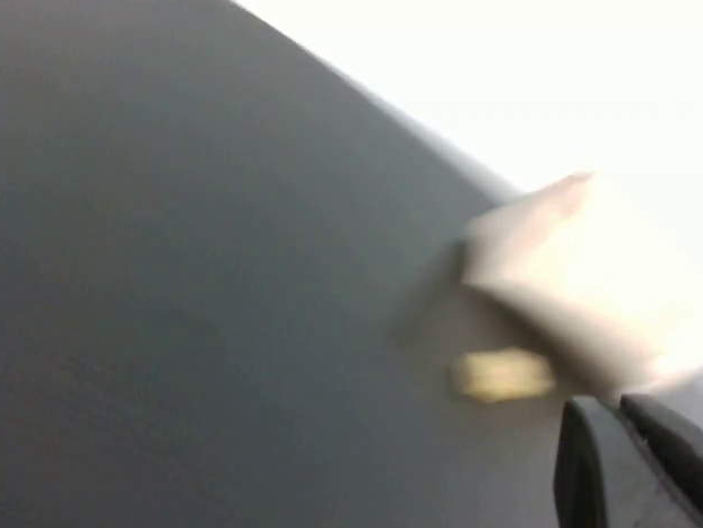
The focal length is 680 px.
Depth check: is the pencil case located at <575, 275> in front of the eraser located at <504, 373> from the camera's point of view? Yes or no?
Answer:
no
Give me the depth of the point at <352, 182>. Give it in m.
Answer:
about 0.48 m
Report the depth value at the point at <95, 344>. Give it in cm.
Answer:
about 26 cm
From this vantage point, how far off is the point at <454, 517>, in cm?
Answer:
about 31 cm
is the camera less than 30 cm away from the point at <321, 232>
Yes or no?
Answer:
no
